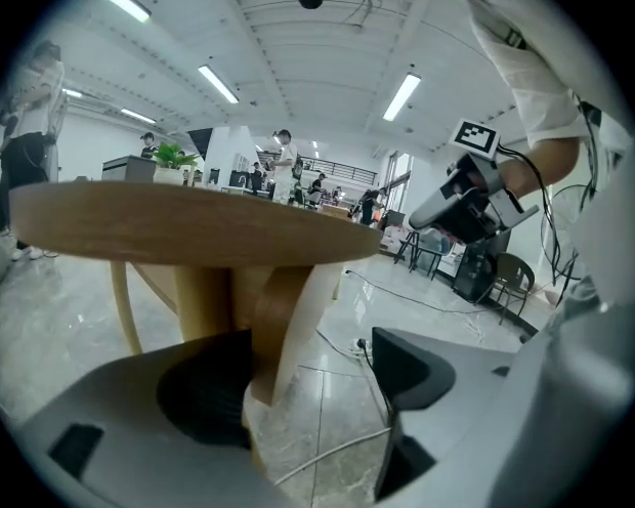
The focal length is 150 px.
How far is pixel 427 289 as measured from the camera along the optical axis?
1574 mm

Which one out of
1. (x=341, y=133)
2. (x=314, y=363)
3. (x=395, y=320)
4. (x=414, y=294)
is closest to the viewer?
(x=314, y=363)

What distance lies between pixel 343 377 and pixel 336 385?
0.044m

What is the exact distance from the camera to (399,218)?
3.919 metres

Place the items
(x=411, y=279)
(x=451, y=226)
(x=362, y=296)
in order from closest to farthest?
(x=451, y=226) < (x=362, y=296) < (x=411, y=279)

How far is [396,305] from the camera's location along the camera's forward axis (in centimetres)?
103.1

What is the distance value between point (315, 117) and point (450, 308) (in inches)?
177.99

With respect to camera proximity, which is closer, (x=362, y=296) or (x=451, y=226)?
(x=451, y=226)

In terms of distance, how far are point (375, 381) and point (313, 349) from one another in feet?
0.813

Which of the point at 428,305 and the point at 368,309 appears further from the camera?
the point at 428,305

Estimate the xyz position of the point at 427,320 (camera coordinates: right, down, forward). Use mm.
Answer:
(765, 457, 896)

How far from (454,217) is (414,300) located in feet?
4.174

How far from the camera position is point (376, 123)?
280.2cm

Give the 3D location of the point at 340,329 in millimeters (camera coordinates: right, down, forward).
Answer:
(108, 350, 673)

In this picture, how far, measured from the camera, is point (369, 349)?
0.534 m

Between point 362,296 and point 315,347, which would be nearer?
point 315,347

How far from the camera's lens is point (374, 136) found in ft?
10.306

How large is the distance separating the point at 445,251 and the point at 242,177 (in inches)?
184.00

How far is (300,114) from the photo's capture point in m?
3.023

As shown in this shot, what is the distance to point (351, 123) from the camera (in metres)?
3.045

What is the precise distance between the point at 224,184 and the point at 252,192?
876 millimetres

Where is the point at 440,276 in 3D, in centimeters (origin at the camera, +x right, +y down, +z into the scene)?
(235.5, 41.8, 249.4)

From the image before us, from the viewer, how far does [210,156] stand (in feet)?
11.927
